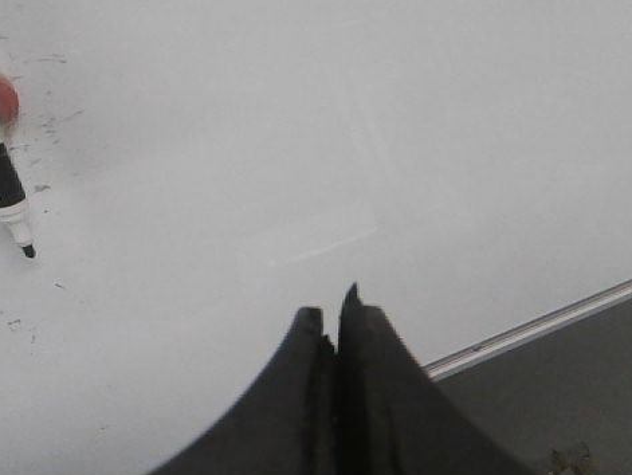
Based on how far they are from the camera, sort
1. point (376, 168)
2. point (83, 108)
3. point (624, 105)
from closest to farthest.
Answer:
1. point (83, 108)
2. point (376, 168)
3. point (624, 105)

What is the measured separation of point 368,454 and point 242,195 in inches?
11.30

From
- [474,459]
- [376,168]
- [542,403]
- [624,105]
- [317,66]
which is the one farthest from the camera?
[542,403]

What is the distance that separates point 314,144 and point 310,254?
2.74 inches

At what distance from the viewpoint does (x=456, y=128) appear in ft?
1.260

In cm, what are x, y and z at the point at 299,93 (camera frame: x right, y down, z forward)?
(-0.9, -7.6, 34.5)

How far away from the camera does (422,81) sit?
363 millimetres

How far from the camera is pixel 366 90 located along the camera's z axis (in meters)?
0.355

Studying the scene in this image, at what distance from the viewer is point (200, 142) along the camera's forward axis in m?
0.341

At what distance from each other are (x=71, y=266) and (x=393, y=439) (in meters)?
0.305

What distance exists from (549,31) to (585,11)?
2.5 centimetres

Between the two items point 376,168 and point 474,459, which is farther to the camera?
point 376,168

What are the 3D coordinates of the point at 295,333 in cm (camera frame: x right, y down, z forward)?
(-0.3, 1.7, 11.5)

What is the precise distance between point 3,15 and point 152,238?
12.8 centimetres

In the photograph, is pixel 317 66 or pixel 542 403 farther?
pixel 542 403

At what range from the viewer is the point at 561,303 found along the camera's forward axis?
48.1 centimetres

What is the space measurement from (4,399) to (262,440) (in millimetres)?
346

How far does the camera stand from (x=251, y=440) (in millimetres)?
76

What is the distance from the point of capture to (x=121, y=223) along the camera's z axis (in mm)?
348

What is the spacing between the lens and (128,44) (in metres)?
0.308

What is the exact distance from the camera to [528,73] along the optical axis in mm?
381

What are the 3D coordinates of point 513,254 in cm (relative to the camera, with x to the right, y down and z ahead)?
(13.4, 1.1, 44.4)
